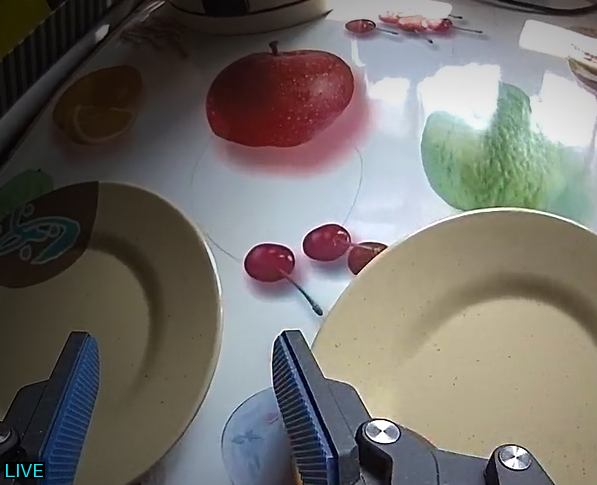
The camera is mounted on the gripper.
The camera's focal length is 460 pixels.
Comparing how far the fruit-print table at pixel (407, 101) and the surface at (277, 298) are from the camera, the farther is the fruit-print table at pixel (407, 101).
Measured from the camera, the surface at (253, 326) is one hundred seventy-six millimetres away.
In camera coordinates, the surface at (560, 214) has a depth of one hundred eighty-two millimetres.
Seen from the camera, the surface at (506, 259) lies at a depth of one hundred sixty-two millimetres.
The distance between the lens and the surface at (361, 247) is one hundred eighty-eight millimetres.
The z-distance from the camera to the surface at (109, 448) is one hundred forty-three millimetres.
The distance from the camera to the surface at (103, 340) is one hundred seventy-one millimetres.
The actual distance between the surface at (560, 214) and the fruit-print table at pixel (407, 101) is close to ninety-seven millimetres.
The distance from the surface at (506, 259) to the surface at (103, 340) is one hundred fifty-nine millimetres.
